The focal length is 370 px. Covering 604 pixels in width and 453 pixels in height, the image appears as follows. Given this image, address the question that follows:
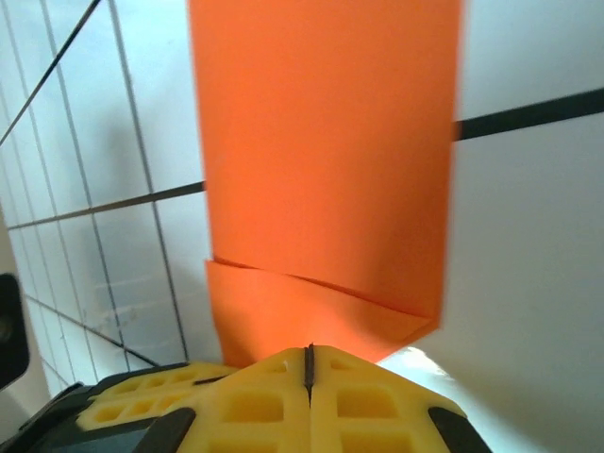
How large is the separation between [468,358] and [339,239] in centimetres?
4.4

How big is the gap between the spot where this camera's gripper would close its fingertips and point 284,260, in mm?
40

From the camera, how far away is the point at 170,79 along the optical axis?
151 millimetres

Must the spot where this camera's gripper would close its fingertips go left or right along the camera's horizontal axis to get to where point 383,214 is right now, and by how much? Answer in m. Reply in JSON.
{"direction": "right", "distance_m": 0.019}

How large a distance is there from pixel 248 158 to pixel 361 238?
0.050 meters

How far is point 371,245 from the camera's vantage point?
9.9 centimetres

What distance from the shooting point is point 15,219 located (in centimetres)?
47.7

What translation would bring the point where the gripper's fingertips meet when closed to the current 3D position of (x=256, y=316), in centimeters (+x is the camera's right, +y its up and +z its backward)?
(-1.9, 0.2, -4.9)

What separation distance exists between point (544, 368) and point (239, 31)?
0.121 metres

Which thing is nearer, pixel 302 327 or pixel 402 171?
pixel 402 171

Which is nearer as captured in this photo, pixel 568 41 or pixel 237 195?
pixel 568 41

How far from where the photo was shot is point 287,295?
0.127 metres

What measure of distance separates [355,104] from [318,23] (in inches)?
0.94

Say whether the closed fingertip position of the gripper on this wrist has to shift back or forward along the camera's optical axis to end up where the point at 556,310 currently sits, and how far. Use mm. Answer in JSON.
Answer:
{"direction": "back", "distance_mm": 22}

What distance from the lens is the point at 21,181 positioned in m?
0.404

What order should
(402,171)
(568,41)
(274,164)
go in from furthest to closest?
1. (274,164)
2. (402,171)
3. (568,41)

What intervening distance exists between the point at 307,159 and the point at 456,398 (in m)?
0.073

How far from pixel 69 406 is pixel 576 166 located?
0.180 meters

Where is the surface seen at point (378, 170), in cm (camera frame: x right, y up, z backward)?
(1.9, 1.5, -9.2)

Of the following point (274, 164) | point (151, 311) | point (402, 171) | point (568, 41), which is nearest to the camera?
point (568, 41)

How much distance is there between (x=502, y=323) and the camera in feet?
0.260

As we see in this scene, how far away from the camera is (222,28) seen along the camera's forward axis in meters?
0.122

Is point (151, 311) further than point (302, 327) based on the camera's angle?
Yes

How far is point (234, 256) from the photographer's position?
5.66 inches

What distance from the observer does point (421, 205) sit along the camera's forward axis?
0.086 meters

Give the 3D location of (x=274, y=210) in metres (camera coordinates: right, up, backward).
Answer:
(-0.009, 0.006, -0.123)

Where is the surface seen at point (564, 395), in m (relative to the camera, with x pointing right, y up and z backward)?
(0.052, -0.033, -0.073)
